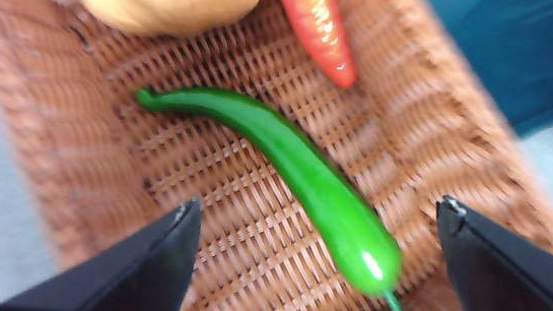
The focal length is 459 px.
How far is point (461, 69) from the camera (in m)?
0.236
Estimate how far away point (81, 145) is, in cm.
22.0
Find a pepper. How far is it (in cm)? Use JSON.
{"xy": [294, 170], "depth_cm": 23.3}
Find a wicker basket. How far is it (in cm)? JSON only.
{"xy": [435, 139], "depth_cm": 24.6}
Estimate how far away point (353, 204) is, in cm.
22.6
